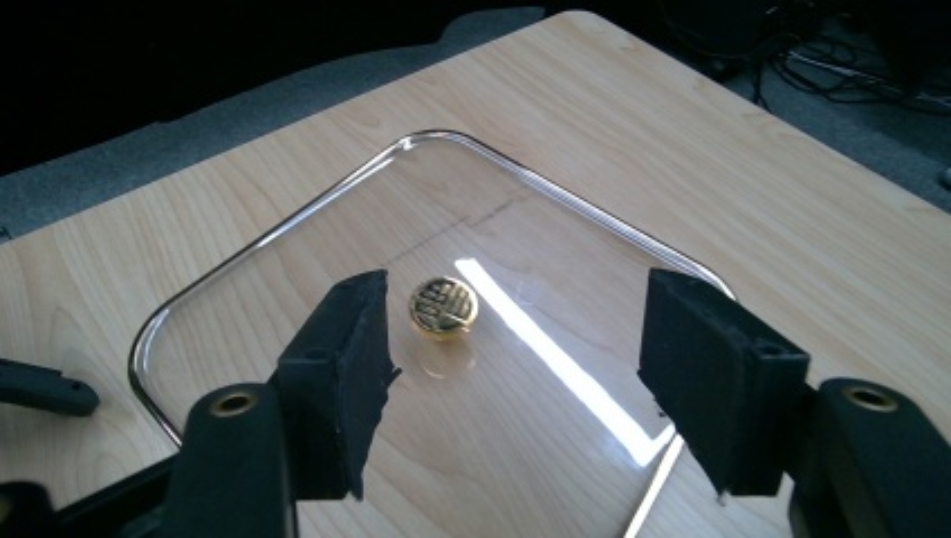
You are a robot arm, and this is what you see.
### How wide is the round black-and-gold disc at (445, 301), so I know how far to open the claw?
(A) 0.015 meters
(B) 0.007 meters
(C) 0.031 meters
C

